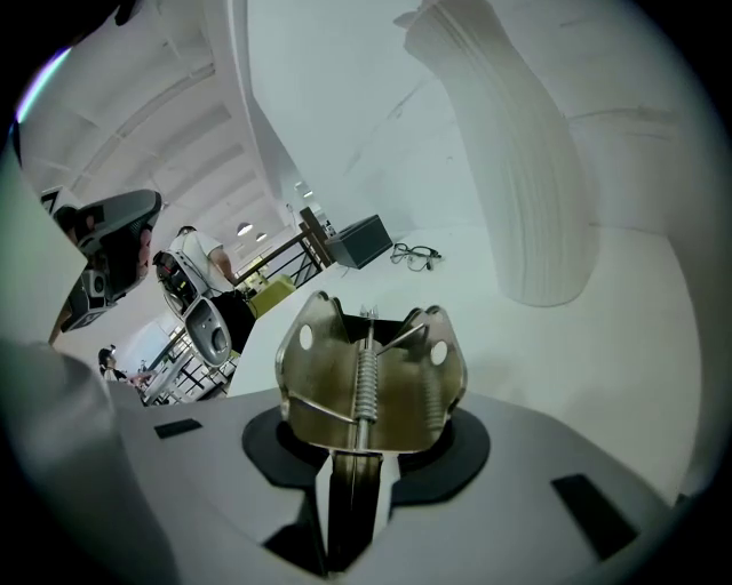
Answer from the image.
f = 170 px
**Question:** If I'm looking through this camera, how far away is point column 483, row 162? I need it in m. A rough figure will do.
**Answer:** Approximately 0.10 m.

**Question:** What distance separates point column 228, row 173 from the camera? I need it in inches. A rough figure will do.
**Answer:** Approximately 118 in.

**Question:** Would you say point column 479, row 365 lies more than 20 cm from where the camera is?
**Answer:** No.

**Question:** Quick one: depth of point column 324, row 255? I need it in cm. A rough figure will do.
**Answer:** Approximately 254 cm.

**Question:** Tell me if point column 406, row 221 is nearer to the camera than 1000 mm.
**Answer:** Yes.

